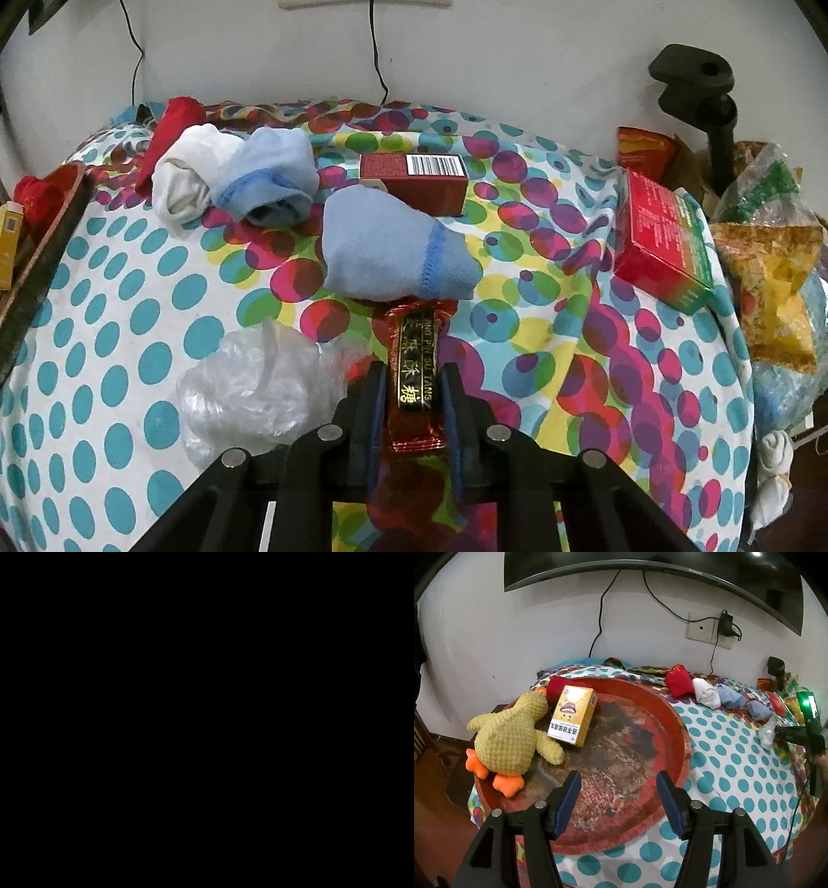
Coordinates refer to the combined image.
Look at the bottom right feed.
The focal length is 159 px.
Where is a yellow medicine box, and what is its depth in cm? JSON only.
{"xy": [572, 715], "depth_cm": 21.9}
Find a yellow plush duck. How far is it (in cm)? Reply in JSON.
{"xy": [510, 733], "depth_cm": 16.6}
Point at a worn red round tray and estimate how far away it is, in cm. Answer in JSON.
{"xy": [683, 738], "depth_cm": 20.0}
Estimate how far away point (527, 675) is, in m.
0.502
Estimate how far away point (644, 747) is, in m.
0.237
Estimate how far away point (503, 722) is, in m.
0.165
